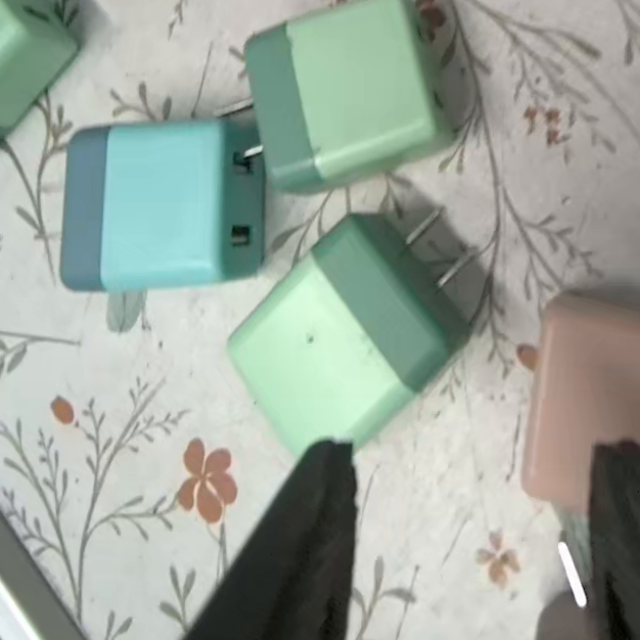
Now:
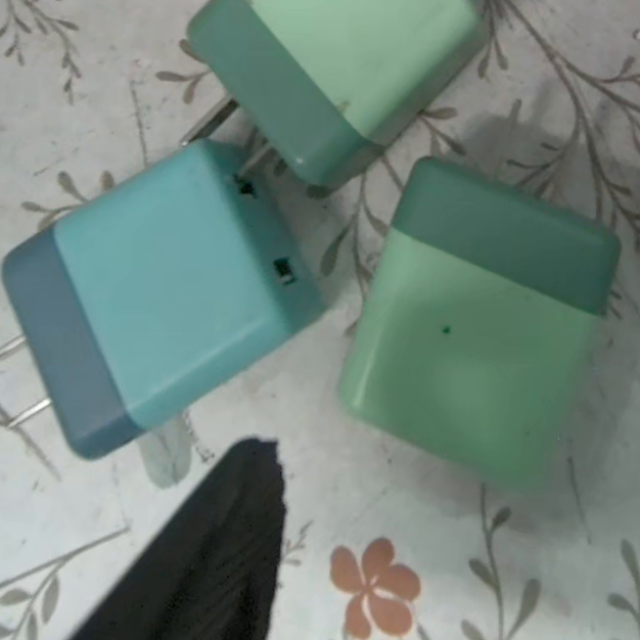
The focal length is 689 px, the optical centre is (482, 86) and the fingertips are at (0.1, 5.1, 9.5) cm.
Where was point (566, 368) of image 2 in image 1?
[372, 415]
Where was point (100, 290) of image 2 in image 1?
[118, 186]
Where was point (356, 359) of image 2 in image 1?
[248, 323]
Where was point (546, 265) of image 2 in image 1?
[390, 338]
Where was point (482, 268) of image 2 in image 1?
[350, 313]
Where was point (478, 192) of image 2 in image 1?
[371, 261]
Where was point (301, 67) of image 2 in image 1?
[302, 109]
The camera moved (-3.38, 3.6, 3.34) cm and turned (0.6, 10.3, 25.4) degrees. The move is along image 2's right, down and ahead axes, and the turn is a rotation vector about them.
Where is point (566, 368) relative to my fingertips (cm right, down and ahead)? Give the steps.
Same point in image 1: (372, 415)
Lens distortion: small, but non-square pixels can throw off triangulation
Estimated depth: about 12.0 cm
Right of the camera: about 1.5 cm
Down from the camera: about 4.6 cm
Offset = (right, down, depth) - fingertips = (1.5, 4.6, 12.0) - (0.1, 5.1, 9.5) = (1.4, -0.5, 2.5) cm
Between the fingers? no
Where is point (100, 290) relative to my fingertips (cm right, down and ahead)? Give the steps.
Same point in image 1: (118, 186)
Lens distortion: small
With the camera's turn undone = (118, 186) rotated by (-0.6, -10.3, -25.4) degrees = (38, 398)
Disparity in y = 398 - 290 = 108 px
Pixels from centre = 398 - 86 = 312 px
Depth = (focal length * move down - pixels from centre * move ahead) / disparity = (689 * 3.6 - 312 * 3.34) / 108 = (2480.4 - 1042.08) / 108 = 1438.32 / 108 = 13.3 cm
Right of the camera: about -7.4 cm
Down from the camera: about 3.7 cm
Offset = (right, down, depth) - fingertips = (-7.4, 3.7, 13.3) - (0.1, 5.1, 9.5) = (-7.5, -1.4, 3.8) cm
Between the fingers? no
